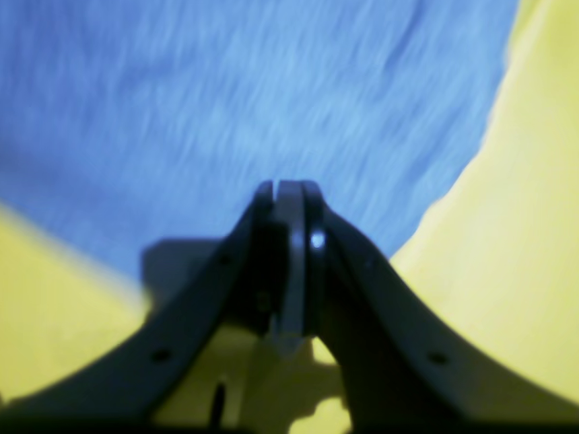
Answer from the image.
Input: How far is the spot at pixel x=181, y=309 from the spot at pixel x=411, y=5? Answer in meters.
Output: Around 0.174 meters.
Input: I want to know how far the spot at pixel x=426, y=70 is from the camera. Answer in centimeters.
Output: Close to 18.0 centimeters.
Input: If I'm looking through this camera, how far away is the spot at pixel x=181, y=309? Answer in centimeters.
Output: Roughly 7.0 centimeters.
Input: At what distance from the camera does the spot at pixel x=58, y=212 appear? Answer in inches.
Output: It's about 5.1 inches away.
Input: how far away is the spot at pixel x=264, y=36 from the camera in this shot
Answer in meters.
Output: Roughly 0.150 meters from the viewpoint.
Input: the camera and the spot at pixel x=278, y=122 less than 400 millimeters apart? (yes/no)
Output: Yes
